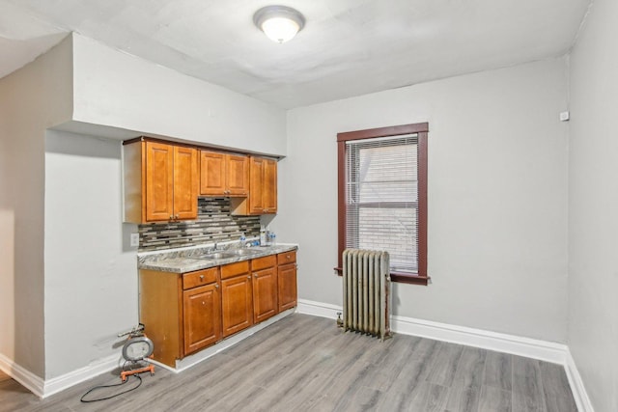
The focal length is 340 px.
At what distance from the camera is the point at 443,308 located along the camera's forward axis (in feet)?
11.6

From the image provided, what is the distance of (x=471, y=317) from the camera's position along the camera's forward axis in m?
3.39

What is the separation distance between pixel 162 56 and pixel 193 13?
0.77m

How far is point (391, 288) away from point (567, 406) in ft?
5.74

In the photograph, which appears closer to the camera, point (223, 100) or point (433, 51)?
point (433, 51)

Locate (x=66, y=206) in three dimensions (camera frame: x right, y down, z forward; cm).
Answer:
(-197, 1, 277)

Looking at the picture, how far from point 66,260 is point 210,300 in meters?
1.22

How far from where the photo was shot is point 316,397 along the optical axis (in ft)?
8.34

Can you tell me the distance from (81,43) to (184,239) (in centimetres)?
199

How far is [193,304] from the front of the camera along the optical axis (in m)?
3.05

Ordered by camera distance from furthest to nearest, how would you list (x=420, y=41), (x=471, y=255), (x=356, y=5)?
1. (x=471, y=255)
2. (x=420, y=41)
3. (x=356, y=5)

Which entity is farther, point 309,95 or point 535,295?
point 309,95

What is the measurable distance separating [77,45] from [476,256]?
3.82 metres

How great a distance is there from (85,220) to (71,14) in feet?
5.12

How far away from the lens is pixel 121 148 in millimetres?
3164

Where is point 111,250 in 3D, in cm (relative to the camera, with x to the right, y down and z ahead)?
(-177, 40, 306)

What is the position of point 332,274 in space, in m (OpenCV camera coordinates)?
(0.30, 0.86, 4.25)

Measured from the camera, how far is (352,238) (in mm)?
4109

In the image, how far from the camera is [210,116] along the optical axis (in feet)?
11.4

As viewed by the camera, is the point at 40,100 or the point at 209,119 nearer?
the point at 40,100

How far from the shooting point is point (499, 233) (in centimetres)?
325

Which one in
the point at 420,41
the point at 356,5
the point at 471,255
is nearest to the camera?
the point at 356,5

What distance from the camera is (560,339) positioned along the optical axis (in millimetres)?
2998
